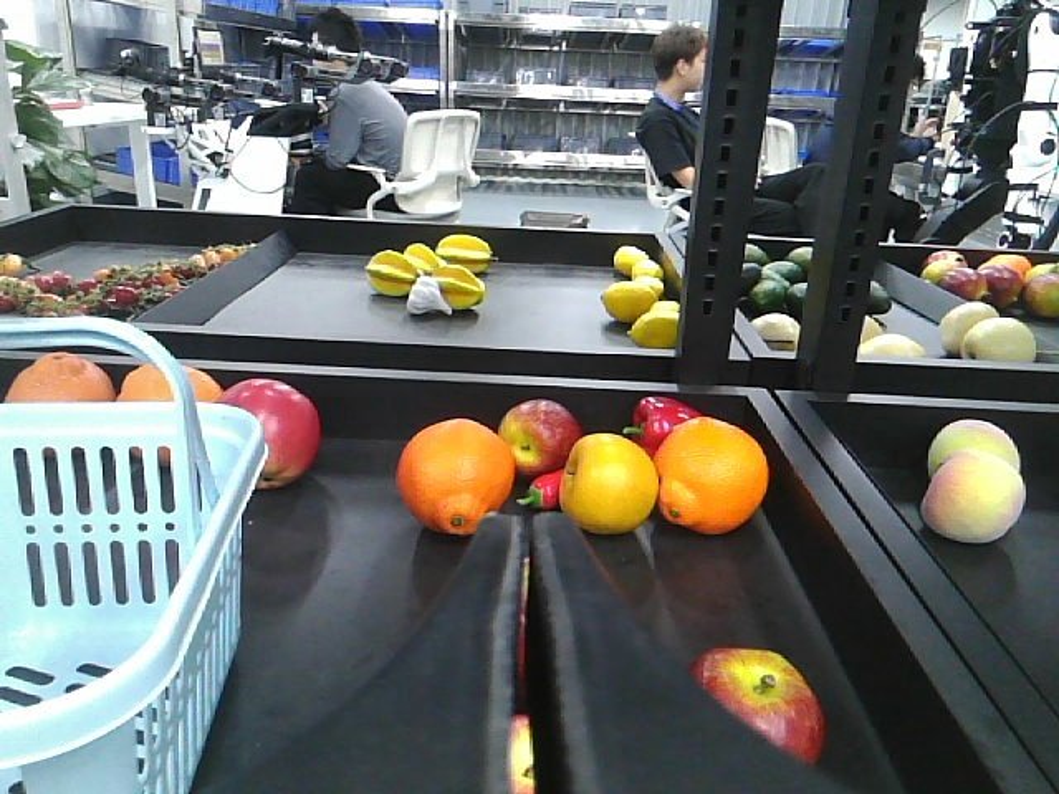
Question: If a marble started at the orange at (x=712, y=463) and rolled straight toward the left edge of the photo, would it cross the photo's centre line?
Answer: yes

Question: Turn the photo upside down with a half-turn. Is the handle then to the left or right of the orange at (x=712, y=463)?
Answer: right

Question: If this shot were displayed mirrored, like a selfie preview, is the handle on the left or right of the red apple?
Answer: right

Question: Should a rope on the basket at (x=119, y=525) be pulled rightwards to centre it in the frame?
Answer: yes

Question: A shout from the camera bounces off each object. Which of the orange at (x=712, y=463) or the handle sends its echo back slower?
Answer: the orange

